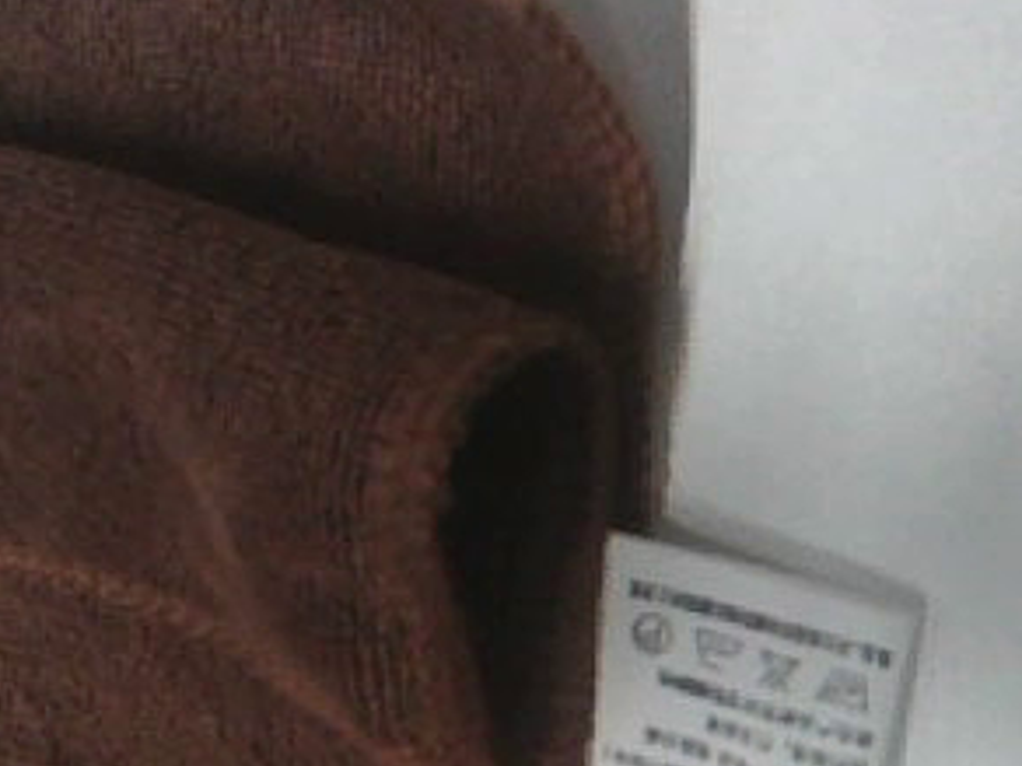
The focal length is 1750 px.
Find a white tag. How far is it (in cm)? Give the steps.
Location: (750, 680)
Edges: (598, 675), (894, 749)
Span in the image = √((894 − 598)² + (749 − 675)²) = 305 px
True span ≈ 2.5 cm
Distance = focal length × true span ÷ span in the image = 1750 × 2.5 ÷ 305 = 14.3 cm
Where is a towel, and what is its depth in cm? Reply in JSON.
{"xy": [96, 295], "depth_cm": 14.5}
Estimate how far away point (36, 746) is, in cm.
17.0
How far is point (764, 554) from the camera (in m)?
0.138
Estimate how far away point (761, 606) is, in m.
0.138
